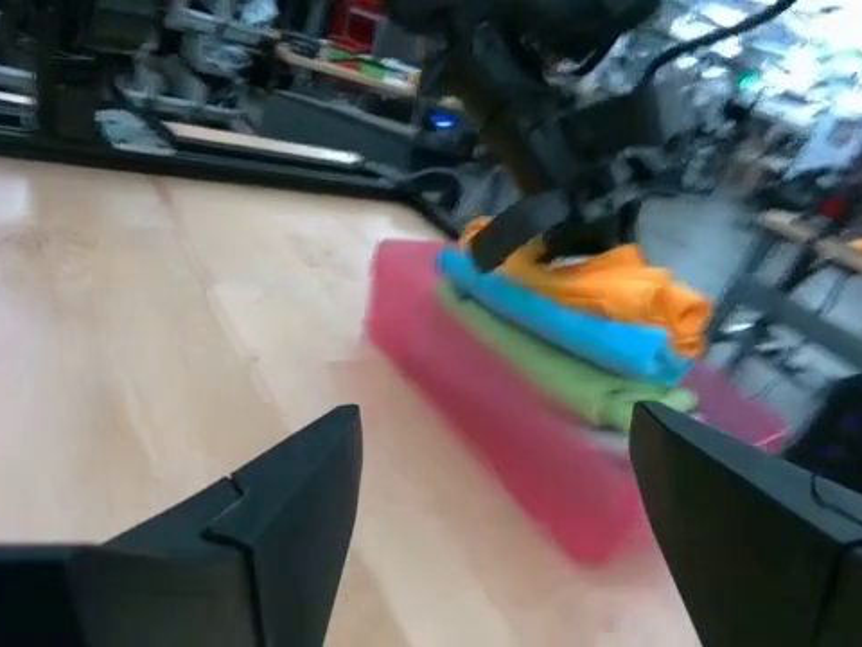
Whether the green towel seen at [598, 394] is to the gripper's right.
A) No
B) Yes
B
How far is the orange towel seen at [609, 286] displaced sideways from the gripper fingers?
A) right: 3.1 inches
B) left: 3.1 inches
A
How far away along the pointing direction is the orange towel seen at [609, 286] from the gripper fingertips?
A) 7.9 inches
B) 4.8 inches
A
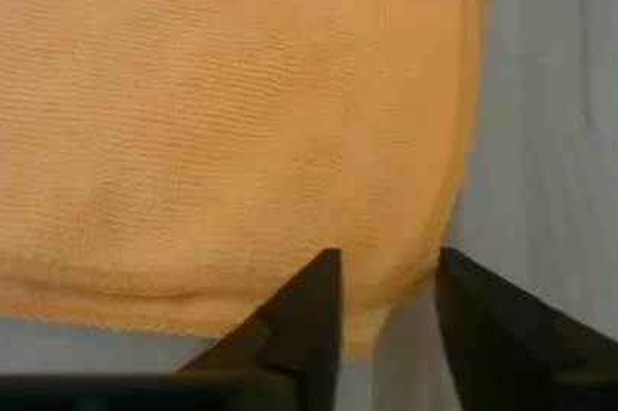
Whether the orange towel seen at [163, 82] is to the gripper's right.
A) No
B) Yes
A
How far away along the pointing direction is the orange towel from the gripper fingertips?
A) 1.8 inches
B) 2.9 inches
A
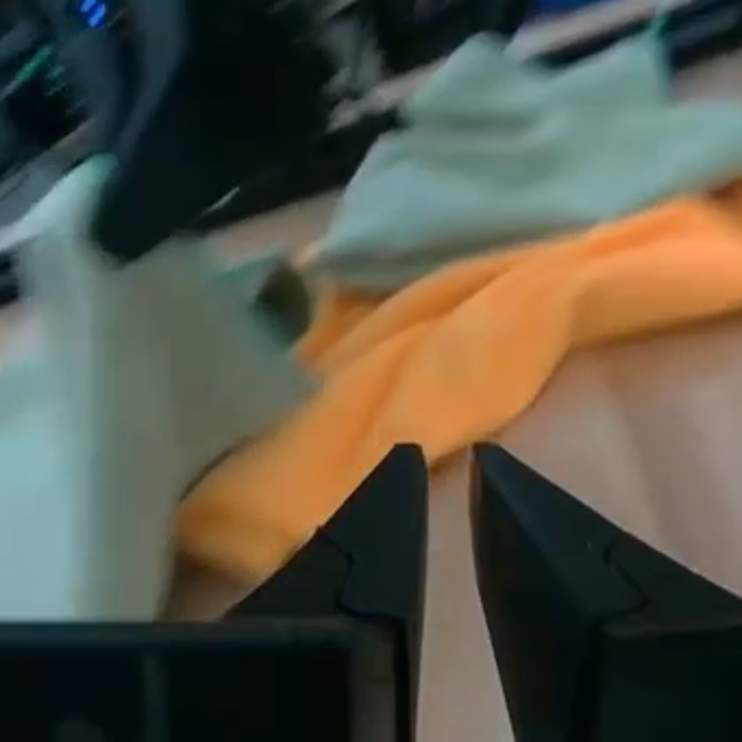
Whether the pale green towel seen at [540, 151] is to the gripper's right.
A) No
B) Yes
B
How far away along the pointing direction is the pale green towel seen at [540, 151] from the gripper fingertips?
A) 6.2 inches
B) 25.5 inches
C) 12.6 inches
C
